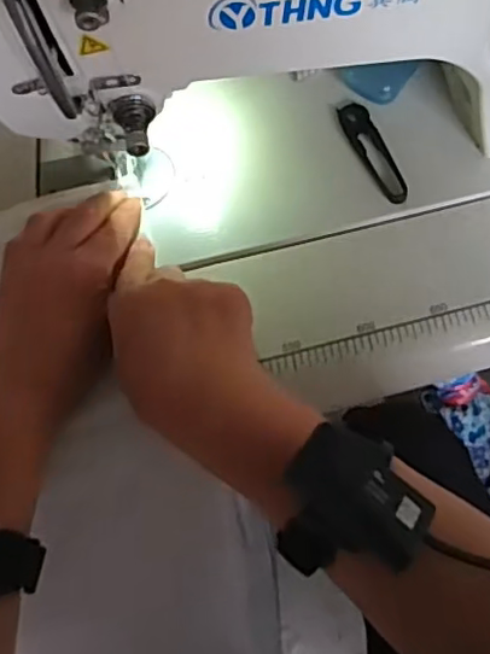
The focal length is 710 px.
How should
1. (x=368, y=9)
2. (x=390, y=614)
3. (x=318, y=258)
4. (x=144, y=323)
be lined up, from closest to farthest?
1. (x=368, y=9)
2. (x=390, y=614)
3. (x=144, y=323)
4. (x=318, y=258)

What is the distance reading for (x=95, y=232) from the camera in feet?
1.61

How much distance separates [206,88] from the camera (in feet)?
1.89

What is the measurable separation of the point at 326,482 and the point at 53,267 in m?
0.22

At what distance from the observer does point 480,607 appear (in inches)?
14.18

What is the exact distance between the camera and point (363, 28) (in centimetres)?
37.0

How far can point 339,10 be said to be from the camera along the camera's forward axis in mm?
358

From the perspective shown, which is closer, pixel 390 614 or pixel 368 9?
pixel 368 9

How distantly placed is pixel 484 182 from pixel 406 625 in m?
0.30

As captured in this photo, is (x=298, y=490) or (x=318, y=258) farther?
(x=318, y=258)

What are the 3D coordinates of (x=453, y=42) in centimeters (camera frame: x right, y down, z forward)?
(12.1, -16.7, 38.4)

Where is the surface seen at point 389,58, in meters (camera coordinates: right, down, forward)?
(0.084, -0.159, 0.394)

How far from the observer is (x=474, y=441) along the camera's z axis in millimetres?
683

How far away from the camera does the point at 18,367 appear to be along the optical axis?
0.46 metres

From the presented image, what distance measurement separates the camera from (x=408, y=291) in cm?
48.4

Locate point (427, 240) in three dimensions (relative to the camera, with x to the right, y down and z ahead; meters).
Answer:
(0.128, -0.059, 0.491)

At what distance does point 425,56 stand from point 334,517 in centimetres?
25.8

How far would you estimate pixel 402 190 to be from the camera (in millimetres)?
505

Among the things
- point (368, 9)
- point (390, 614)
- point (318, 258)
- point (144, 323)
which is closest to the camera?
point (368, 9)

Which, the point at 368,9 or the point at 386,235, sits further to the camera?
the point at 386,235

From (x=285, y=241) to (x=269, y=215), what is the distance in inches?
1.17

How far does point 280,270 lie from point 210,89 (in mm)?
184

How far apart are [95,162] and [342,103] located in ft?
0.65
